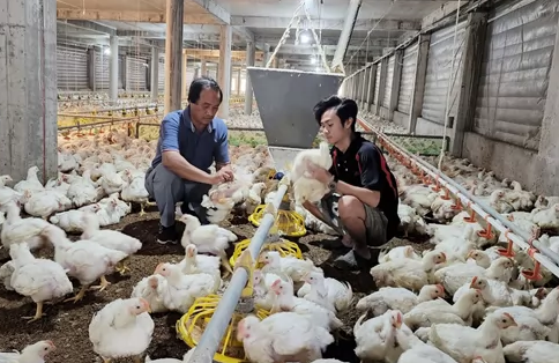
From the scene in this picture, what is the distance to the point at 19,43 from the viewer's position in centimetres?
462

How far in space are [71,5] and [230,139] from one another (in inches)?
333

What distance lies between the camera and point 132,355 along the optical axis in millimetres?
2202

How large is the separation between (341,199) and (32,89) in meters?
3.43

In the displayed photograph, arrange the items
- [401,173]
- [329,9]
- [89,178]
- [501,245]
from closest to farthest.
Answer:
1. [501,245]
2. [89,178]
3. [401,173]
4. [329,9]

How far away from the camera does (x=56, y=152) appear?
5.32m

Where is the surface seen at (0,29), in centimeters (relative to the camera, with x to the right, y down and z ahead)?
(-279, -152, 457)

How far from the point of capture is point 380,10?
12.9 meters

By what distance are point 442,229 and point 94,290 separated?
3.04 m

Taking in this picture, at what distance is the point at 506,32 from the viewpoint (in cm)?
821

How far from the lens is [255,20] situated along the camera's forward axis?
1571 cm

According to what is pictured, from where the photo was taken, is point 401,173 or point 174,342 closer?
point 174,342

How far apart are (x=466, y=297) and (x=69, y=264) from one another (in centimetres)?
236

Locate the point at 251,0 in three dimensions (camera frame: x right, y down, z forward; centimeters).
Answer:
(-77, -483, 1260)

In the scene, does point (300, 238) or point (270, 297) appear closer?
point (270, 297)

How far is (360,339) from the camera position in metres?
2.40

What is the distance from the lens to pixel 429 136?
32.2 ft

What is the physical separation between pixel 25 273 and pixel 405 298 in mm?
2215

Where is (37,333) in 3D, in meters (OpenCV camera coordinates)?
(-1.34, 0.84, 2.53)

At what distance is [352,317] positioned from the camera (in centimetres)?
301

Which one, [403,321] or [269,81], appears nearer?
[403,321]

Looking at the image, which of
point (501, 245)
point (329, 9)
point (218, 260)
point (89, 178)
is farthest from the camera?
point (329, 9)

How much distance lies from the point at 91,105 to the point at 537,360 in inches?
688
